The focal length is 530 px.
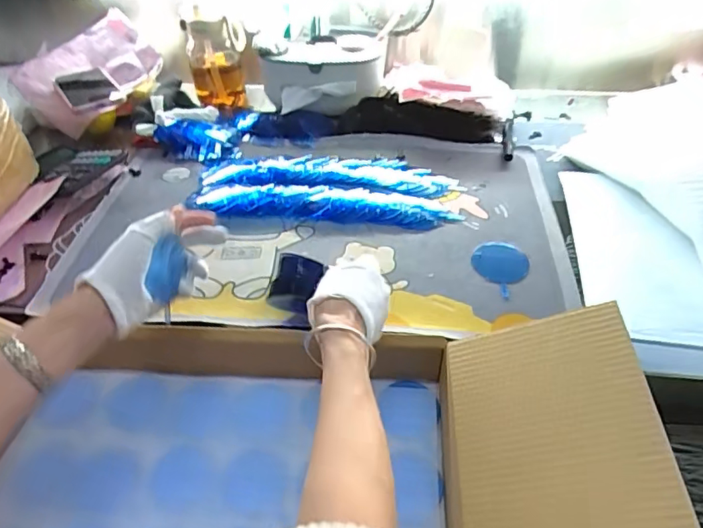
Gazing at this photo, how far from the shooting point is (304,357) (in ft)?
1.842

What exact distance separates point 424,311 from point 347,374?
0.199 m

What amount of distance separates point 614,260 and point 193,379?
509 mm

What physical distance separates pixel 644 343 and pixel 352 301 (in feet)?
0.982

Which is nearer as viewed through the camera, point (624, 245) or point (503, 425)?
point (503, 425)

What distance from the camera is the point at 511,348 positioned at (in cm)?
48.5

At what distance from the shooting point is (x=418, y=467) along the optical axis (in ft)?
1.674

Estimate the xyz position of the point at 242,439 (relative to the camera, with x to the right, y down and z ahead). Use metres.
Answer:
(-0.112, 0.180, 0.543)

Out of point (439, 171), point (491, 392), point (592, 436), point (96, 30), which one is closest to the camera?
point (592, 436)

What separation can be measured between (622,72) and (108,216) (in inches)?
37.48

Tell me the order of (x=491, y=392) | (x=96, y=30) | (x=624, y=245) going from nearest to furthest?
(x=491, y=392) < (x=624, y=245) < (x=96, y=30)

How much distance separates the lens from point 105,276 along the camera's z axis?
0.445 m

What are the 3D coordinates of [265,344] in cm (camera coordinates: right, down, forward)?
(-9.0, 8.4, 55.6)

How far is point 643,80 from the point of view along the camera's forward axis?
98.6 centimetres

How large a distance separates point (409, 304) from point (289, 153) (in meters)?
0.357

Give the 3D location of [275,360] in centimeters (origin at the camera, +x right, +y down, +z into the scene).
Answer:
(-8.1, 10.3, 56.9)

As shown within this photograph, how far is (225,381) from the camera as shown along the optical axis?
585mm

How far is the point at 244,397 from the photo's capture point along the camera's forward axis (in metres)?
0.564

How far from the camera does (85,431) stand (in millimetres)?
552

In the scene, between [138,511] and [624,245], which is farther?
[624,245]

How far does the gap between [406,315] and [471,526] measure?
0.709ft

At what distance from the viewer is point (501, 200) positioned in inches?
28.41

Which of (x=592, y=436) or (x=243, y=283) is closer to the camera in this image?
(x=592, y=436)
